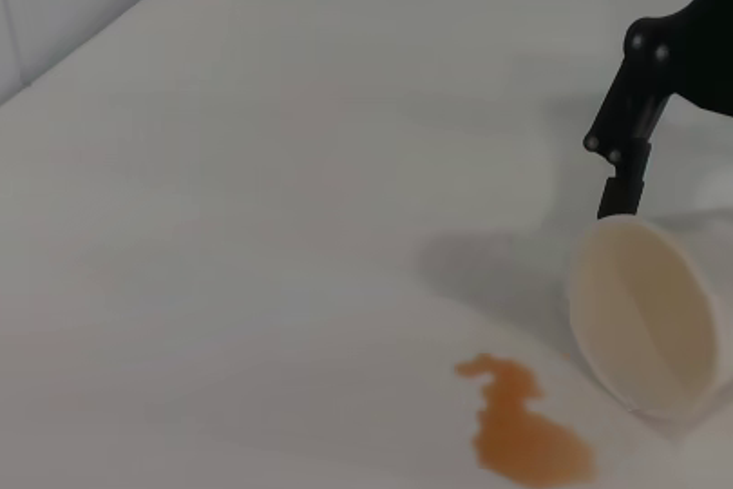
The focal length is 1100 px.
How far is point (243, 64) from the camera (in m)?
0.677
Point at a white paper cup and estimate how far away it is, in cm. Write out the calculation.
Pixel: (675, 305)
Edges: (692, 214), (707, 402)
Apparent span = √((707 - 692)² + (402 - 214)²) = 189 px
True span ≈ 6.8 cm
Distance = focal length × true span / apparent span = 1100 × 6.8 / 189 = 39.6 cm
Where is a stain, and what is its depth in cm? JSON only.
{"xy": [518, 444], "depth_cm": 38.9}
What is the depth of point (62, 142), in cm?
59.4
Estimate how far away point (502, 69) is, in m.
0.663
